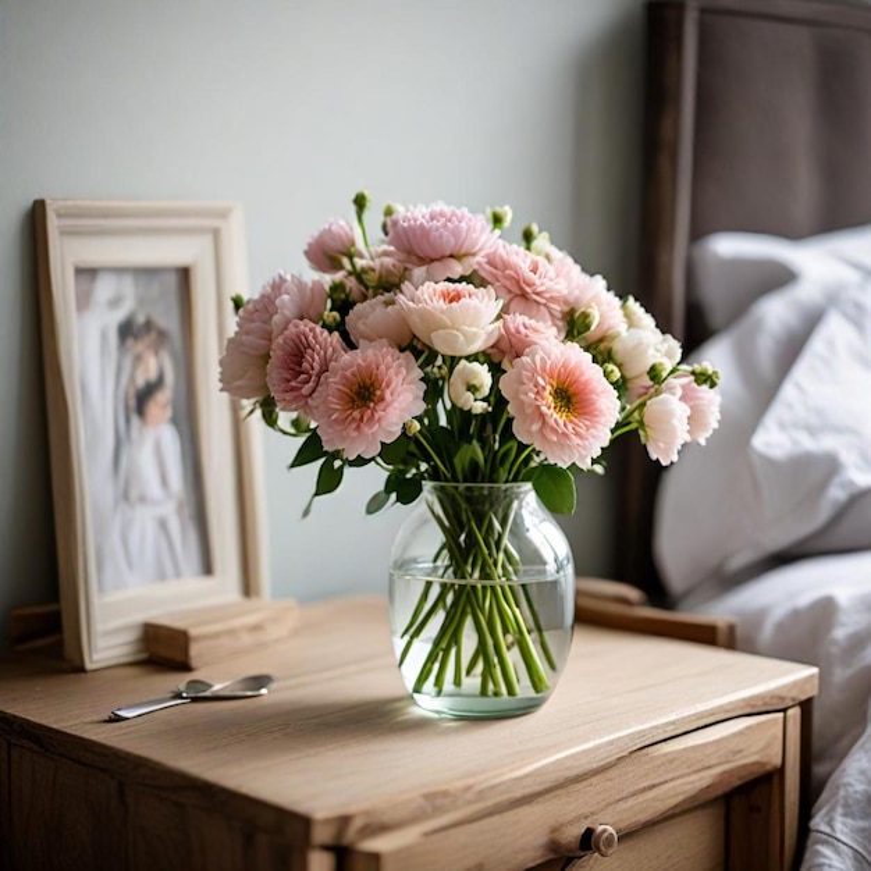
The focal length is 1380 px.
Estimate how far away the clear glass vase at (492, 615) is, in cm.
120.2
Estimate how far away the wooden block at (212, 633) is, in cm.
137.5
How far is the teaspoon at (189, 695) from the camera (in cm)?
124.4
